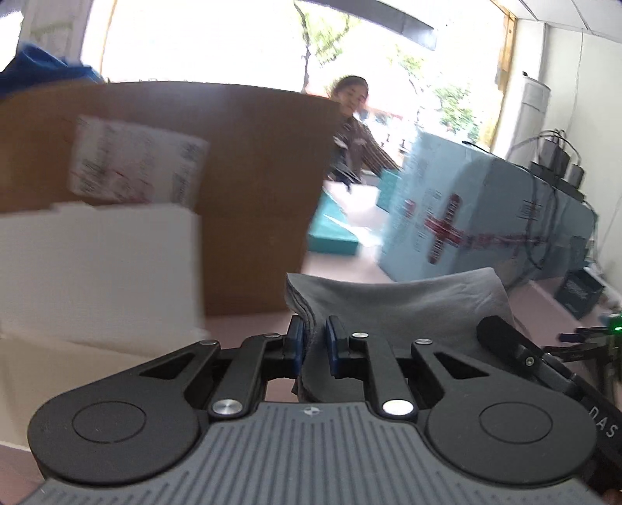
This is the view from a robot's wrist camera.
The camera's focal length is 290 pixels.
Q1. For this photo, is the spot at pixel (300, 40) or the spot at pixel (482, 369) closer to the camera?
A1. The spot at pixel (482, 369).

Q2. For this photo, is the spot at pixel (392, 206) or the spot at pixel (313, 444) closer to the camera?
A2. The spot at pixel (313, 444).

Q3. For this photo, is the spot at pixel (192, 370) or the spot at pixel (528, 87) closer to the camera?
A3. The spot at pixel (192, 370).

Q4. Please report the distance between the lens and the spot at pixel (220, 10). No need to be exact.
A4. Approx. 233 centimeters.

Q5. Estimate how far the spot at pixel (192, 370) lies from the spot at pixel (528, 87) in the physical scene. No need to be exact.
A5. Approx. 258 centimeters.

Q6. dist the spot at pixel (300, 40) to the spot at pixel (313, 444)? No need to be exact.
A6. Approx. 387 centimeters.

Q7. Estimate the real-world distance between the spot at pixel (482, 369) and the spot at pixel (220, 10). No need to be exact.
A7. Approx. 377 centimeters.

